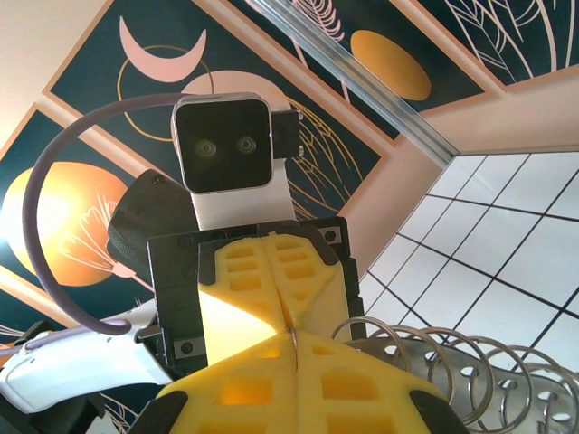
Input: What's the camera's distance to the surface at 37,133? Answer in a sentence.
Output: The camera sees the surface at 37,133 at a depth of 69.0 centimeters.
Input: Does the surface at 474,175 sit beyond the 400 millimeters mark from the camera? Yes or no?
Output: yes
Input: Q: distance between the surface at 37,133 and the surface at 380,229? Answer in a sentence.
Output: Going straight from the surface at 37,133 to the surface at 380,229 covers 73.1 centimeters.
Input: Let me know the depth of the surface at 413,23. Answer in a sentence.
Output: Relative to the camera, the surface at 413,23 sits at a depth of 50.0 centimeters.
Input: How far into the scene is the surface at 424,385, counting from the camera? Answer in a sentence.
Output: The surface at 424,385 lies at roughly 6.4 centimeters from the camera.
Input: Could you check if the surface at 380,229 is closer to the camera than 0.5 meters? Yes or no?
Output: no
